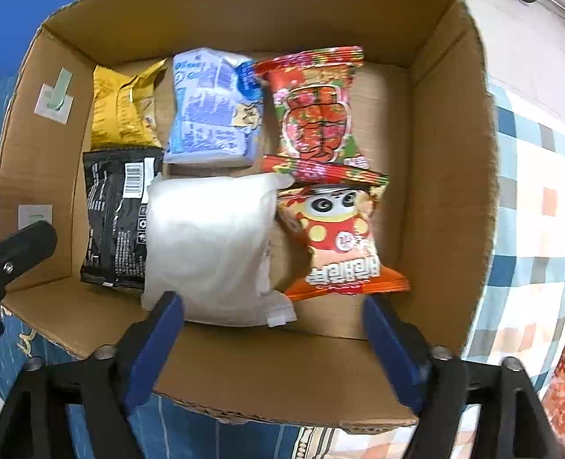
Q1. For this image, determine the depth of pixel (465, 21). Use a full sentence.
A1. The range from the camera to pixel (465, 21) is 3.8 inches.

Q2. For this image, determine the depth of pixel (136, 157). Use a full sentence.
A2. The range from the camera to pixel (136, 157) is 7.8 inches.

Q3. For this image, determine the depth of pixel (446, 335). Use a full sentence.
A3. The range from the camera to pixel (446, 335) is 4.6 inches.

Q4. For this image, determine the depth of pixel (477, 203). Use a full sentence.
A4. The range from the camera to pixel (477, 203) is 4.3 inches.

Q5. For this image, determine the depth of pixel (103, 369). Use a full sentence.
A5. The range from the camera to pixel (103, 369) is 2.4 inches.

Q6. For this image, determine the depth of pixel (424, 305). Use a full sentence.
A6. The range from the camera to pixel (424, 305) is 5.9 inches.

